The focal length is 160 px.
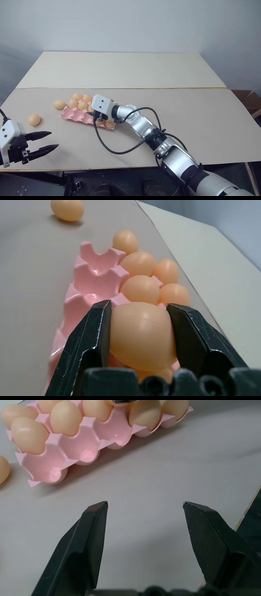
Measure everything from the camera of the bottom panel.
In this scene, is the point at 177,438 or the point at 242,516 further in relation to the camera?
the point at 177,438

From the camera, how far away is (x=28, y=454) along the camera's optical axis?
17.9 centimetres

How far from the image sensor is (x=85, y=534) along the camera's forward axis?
2.54 inches

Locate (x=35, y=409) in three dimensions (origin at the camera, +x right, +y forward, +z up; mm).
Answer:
(-128, 214, 121)

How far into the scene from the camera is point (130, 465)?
20.5cm

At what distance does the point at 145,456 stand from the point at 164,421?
0.168ft

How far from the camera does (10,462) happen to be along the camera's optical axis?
21.3 cm

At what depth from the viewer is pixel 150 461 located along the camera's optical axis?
0.21 m

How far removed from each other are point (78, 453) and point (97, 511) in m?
0.15

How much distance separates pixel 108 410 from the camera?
0.20 m

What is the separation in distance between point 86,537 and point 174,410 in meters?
0.20

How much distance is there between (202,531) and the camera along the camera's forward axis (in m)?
0.08

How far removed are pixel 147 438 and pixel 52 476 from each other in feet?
0.44

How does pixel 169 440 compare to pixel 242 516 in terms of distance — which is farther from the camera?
pixel 169 440

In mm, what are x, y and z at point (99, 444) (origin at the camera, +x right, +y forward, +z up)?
(-37, 195, 66)

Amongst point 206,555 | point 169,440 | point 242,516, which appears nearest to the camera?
point 206,555

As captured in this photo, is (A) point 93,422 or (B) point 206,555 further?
(A) point 93,422

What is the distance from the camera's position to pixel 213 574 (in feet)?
0.22

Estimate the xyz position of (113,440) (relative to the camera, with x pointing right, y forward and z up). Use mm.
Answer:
(-23, 213, 78)

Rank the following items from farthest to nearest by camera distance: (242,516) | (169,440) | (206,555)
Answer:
(169,440)
(242,516)
(206,555)

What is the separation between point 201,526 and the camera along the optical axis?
0.08 meters

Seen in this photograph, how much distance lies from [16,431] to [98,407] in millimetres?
97

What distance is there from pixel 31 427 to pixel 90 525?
0.18 meters
